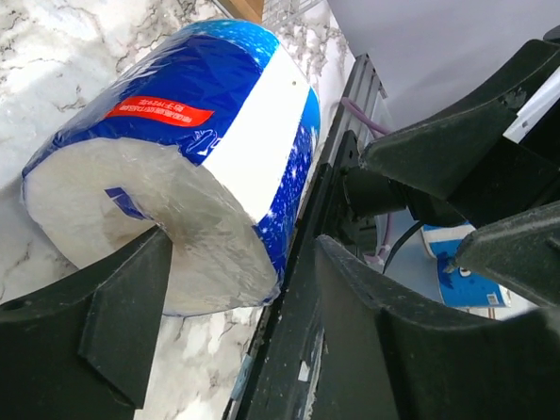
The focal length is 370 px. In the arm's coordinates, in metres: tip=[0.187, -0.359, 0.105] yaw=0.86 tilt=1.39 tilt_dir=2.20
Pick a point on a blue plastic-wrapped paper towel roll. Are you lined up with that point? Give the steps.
Blue plastic-wrapped paper towel roll: at (196, 146)
Spot straight below the gripper: (245, 244)
Error right in the image ≈ -0.045 m
Error up in the image ≈ 0.018 m
Image right, in the arm's axes = (cos(yaw), sin(yaw)) = (cos(0.86), sin(0.86)) = (0.652, 0.758)
Image up, in the arm's axes = (-sin(yaw), cos(yaw)) = (-0.758, 0.652)
Move = error right * image right + error up * image up = -0.045 * (0.652, 0.758) + 0.018 * (-0.758, 0.652) = (-0.043, -0.022) m
Target = tip + move = (0.187, -0.359) + (-0.043, -0.022) = (0.144, -0.381) m
Length of the move = sqrt((-0.043)^2 + (-0.022)^2) = 0.048 m
Lined up (within 0.02 m)? 0.048 >= 0.02, so no
